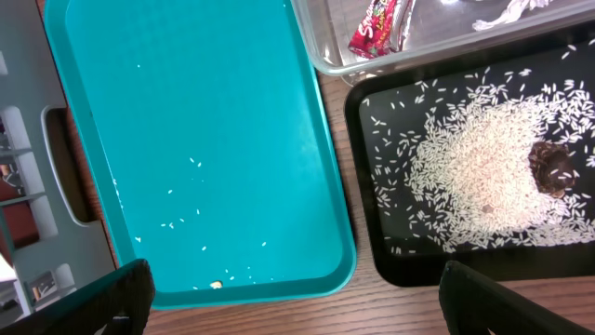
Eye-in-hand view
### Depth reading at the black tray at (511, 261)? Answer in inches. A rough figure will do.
That's 11 inches.

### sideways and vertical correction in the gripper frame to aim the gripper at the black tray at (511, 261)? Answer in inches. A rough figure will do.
You'd move 8 inches right and 5 inches down.

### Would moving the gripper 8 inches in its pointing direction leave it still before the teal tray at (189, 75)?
yes

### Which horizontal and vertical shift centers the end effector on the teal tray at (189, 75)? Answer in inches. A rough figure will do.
Slide 5 inches left and 1 inch up.

